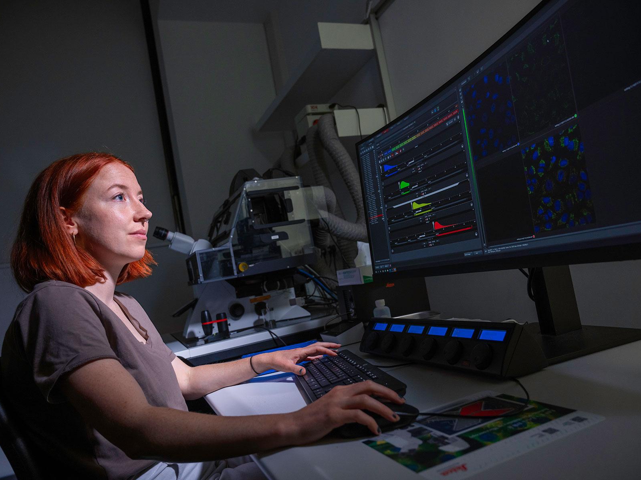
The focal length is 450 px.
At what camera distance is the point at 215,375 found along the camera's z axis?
109 centimetres

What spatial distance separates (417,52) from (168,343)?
4.90ft

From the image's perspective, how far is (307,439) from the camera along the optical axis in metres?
0.58

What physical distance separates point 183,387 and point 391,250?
637 mm

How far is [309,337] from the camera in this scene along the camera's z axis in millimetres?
1641

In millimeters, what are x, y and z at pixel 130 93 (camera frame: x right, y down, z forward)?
(-1404, -1083, 3309)

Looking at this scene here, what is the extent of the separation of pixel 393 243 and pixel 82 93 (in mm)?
2936

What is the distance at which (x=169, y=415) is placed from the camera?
2.15 ft

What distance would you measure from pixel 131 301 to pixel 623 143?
1.10 m

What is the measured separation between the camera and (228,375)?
109 centimetres

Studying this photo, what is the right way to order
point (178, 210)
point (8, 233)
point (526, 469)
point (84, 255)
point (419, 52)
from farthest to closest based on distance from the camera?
point (178, 210) → point (8, 233) → point (419, 52) → point (84, 255) → point (526, 469)

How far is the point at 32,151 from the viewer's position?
302 centimetres

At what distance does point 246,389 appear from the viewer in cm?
100

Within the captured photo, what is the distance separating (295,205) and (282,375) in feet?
3.10

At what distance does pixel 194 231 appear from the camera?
2.88 m

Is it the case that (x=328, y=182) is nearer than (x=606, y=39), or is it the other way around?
(x=606, y=39)

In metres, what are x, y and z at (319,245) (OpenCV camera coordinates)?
(0.00, 0.02, 1.99)

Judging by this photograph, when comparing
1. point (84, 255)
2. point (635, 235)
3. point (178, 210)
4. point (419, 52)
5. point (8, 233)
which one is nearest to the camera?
point (635, 235)

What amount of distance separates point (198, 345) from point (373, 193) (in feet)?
2.71

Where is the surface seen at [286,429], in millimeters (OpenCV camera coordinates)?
(-44, 249, 587)

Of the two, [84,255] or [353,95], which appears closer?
[84,255]

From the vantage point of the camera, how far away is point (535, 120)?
72 cm

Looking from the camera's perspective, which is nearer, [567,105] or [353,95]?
[567,105]
